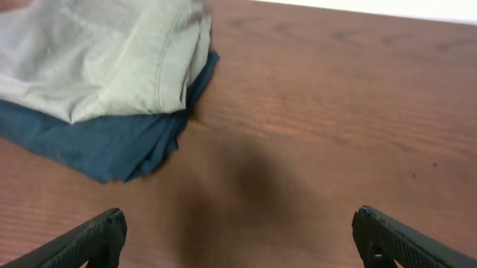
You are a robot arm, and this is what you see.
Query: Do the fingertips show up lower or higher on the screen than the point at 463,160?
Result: lower
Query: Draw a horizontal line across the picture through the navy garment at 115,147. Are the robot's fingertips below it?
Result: yes
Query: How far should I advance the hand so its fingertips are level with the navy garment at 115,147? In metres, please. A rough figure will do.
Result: 0.14
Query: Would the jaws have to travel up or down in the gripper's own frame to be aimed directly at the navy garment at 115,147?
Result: down
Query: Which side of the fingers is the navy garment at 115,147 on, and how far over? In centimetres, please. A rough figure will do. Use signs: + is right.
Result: -12
